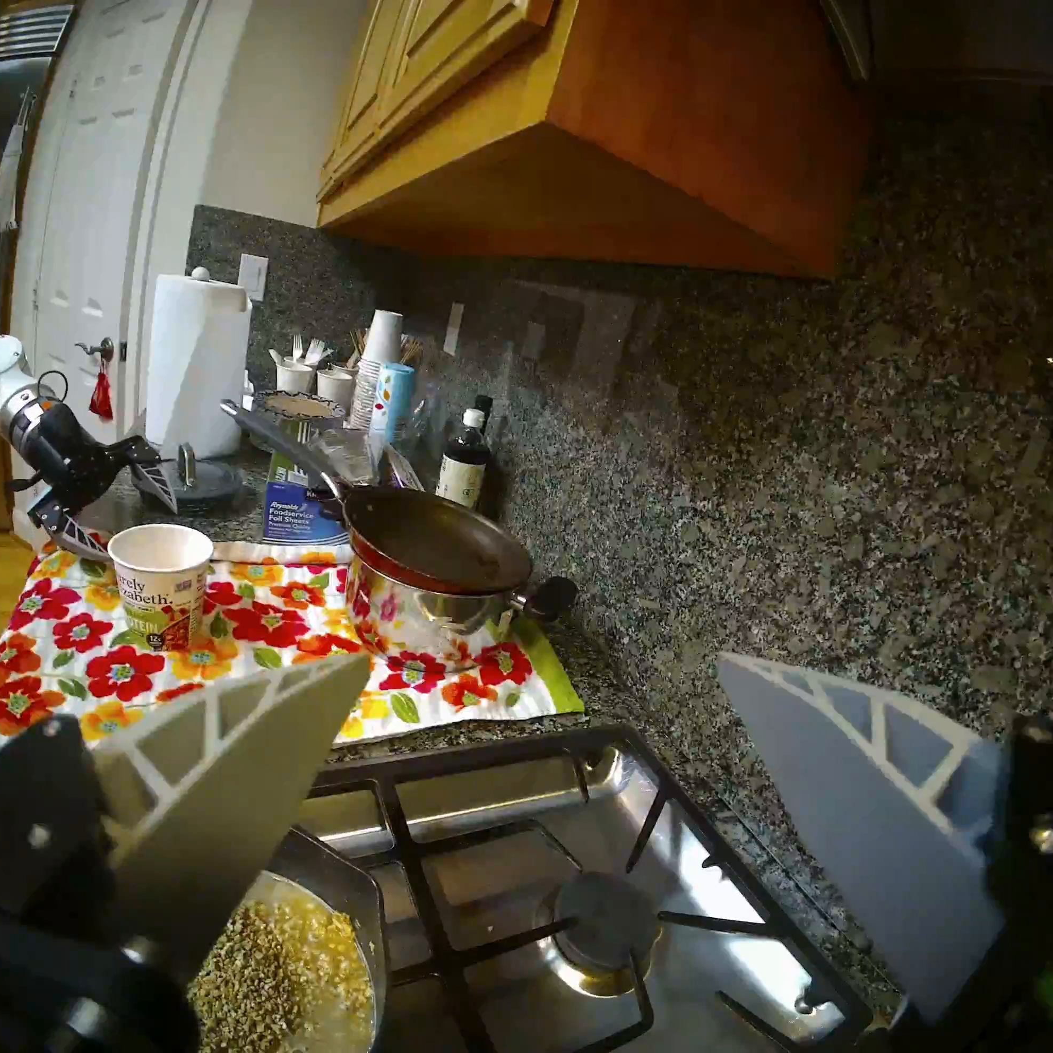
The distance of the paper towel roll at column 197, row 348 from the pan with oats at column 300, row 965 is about 82 centimetres.
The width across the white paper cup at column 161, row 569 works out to 7 centimetres.
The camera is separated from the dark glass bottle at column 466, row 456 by 79 centimetres.
